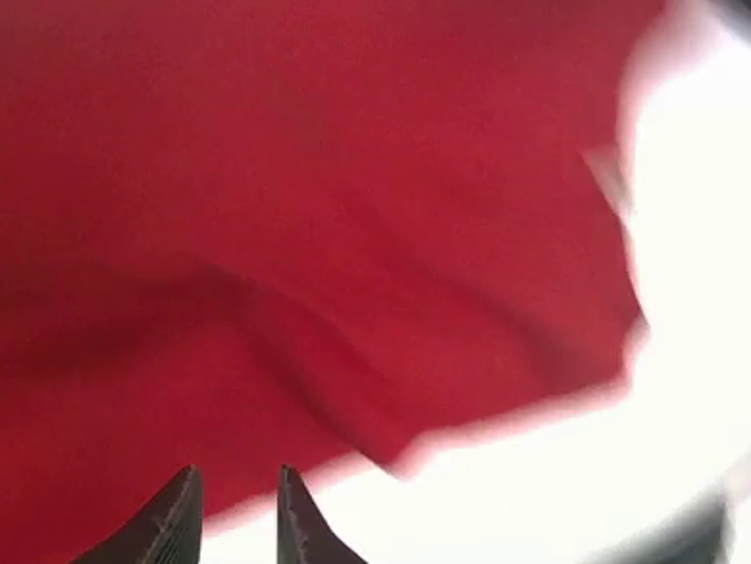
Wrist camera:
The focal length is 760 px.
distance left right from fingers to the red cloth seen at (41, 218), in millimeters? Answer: 55 millimeters left.
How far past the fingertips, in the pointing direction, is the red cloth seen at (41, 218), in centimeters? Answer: The red cloth seen at (41, 218): 8.2 centimeters.
